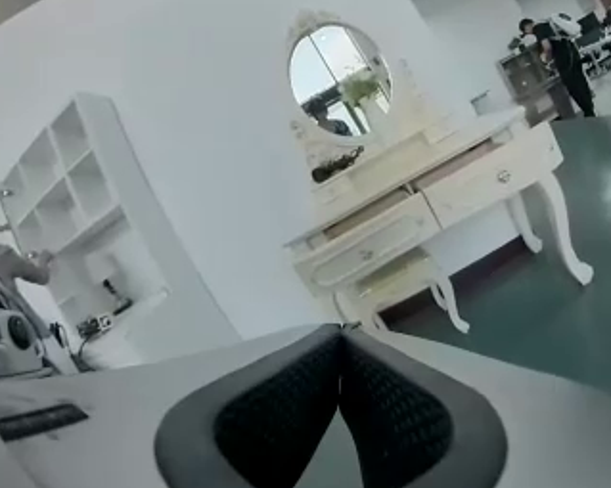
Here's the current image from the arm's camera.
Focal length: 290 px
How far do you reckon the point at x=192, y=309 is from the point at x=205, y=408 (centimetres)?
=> Somewhere around 153 cm.
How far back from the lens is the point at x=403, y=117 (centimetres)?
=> 117 cm or so.
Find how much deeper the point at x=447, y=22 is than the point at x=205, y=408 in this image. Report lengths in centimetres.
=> About 308 cm further away.
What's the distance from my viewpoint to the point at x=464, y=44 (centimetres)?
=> I'd say 322 cm.
